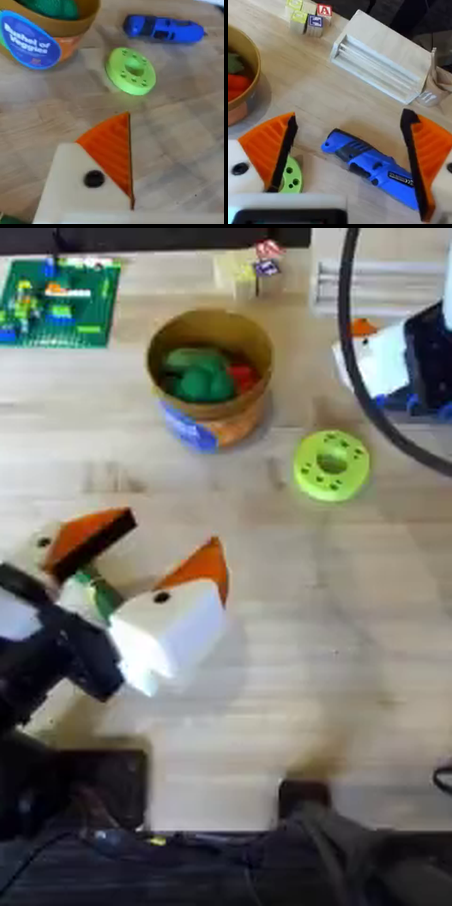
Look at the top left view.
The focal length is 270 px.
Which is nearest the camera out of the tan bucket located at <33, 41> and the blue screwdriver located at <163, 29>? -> The tan bucket
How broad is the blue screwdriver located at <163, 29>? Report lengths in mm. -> 45 mm
